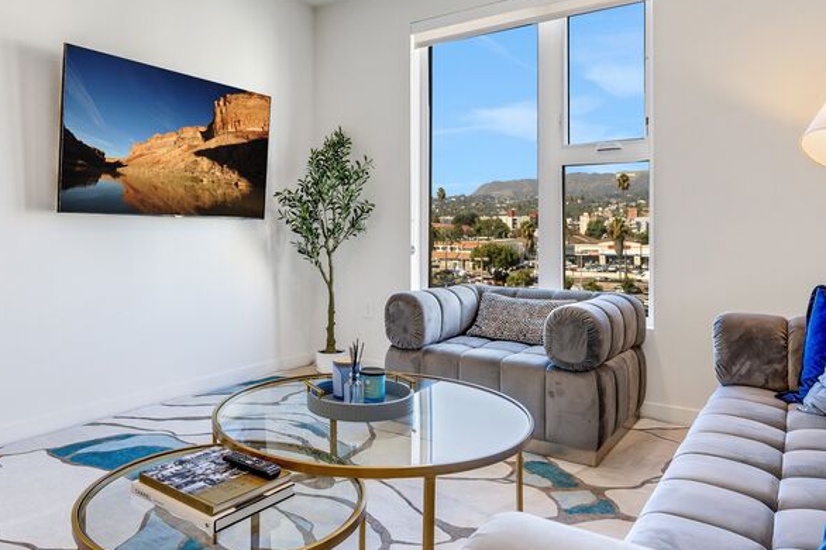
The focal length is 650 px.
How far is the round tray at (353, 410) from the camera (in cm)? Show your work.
Opposite edges: (306, 401), (413, 401)
True span parallel to the image plane ≈ 32.0 cm
Span in pixels = 413 - 306 = 107 px
Distance from the camera = focal length * true span / span in pixels = 650 * 32.0 / 107 = 194.4 cm
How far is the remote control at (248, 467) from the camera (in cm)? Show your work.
Opposite edges: (223, 454), (281, 475)
True span parallel to the image plane ≈ 15.1 cm
Span in pixels = sqrt((281 - 223)^2 + (475 - 454)^2) = 62 px
Distance from the camera = focal length * true span / span in pixels = 650 * 15.1 / 62 = 158.3 cm
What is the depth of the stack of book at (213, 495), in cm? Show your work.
Opposite edges: (133, 487), (294, 483)
True span parallel to the image plane ≈ 36.6 cm
Span in pixels = sqrt((294 - 133)^2 + (487 - 483)^2) = 161 px
Distance from the camera = focal length * true span / span in pixels = 650 * 36.6 / 161 = 147.8 cm
